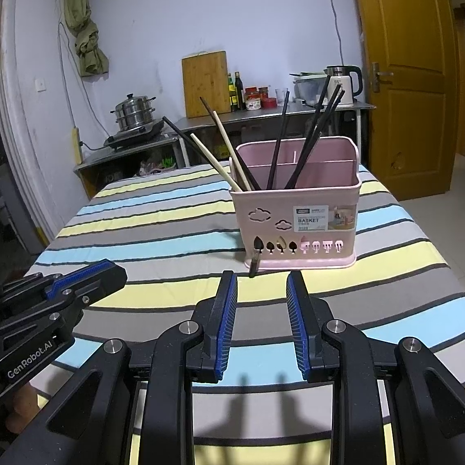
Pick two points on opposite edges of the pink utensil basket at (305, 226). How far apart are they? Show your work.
Physical span ~ 13.7 cm
Edge pixels: (234, 206), (358, 201)
Span in pixels = sqrt((358 - 234)**2 + (206 - 201)**2) = 124 px
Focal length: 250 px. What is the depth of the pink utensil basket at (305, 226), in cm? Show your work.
Distance = focal length * physical span / span in pixels = 250 * 13.7 / 124 = 27.6 cm
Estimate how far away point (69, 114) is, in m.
1.159
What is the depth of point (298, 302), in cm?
9.4
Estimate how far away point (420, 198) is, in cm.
168.2
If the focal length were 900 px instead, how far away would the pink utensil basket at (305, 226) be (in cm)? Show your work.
Distance = focal length * physical span / span in pixels = 900 * 13.7 / 124 = 99.4 cm
